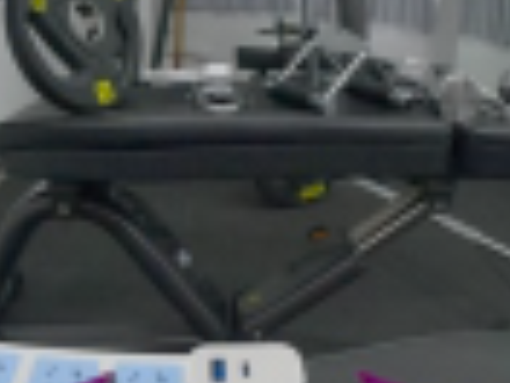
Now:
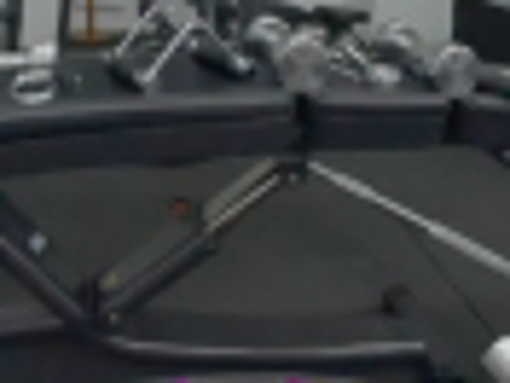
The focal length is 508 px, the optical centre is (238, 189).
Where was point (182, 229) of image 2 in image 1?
[325, 254]
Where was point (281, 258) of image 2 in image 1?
[388, 296]
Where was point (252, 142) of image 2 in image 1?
[415, 164]
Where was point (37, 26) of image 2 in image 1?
hidden
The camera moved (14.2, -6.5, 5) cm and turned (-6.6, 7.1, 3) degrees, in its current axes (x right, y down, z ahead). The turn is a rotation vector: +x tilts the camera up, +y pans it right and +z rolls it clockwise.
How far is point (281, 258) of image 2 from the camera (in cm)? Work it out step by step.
Same point in image 1: (388, 296)
Lens distortion: too large to triangulate
Estimated depth: about 138.0 cm
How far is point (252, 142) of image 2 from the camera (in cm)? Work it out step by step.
Same point in image 1: (415, 164)
Lens distortion: too large to triangulate
Estimated depth: about 65.6 cm
